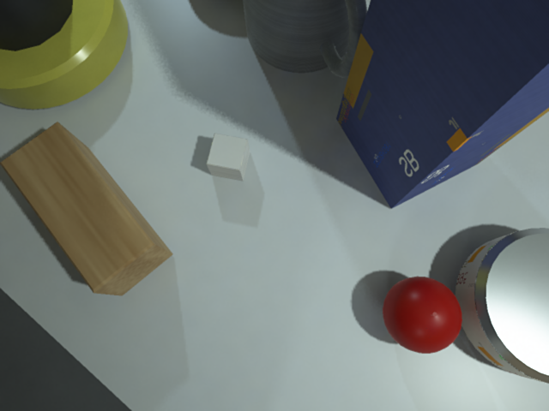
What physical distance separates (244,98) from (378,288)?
0.163 meters

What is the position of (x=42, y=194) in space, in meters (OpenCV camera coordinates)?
(-0.133, -0.006, 0.230)

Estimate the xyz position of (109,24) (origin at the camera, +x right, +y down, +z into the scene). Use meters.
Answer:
(-0.112, -0.123, 0.273)

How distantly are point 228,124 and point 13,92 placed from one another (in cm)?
14.3

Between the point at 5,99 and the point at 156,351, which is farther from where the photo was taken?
the point at 5,99

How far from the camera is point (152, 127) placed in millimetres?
287

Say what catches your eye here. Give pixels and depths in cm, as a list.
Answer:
- block (86,211): 22.7 cm

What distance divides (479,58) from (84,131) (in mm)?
255

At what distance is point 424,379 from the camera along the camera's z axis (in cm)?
24.2

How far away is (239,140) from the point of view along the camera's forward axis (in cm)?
25.9

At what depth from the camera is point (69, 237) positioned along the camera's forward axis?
223 millimetres

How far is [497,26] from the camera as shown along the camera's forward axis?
0.120m

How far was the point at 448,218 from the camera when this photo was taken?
0.875 ft

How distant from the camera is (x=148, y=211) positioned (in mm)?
271

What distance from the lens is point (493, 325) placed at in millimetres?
216

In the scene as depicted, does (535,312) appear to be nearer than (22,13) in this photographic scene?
Yes

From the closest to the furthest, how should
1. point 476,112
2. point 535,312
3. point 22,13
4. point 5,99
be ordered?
1. point 476,112
2. point 535,312
3. point 22,13
4. point 5,99

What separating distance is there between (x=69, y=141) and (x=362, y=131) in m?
0.178
